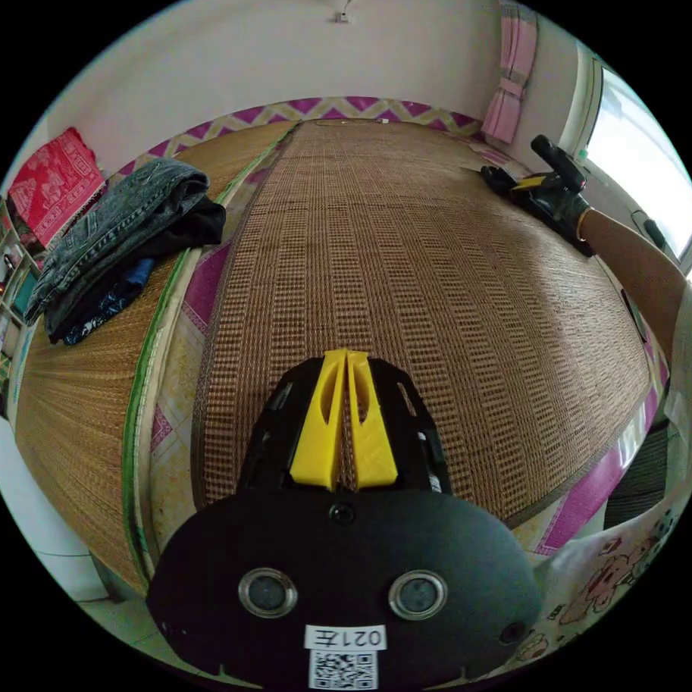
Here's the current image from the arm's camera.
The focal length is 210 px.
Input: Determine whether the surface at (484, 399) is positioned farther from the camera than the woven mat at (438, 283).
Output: No
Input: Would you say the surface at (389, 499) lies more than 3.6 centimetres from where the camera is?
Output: Yes
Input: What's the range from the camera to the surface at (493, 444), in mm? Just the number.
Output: 161
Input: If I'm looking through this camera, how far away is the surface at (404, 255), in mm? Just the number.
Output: 267
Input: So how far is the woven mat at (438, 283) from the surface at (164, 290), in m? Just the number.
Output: 0.363
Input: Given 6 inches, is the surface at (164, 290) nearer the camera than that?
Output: No
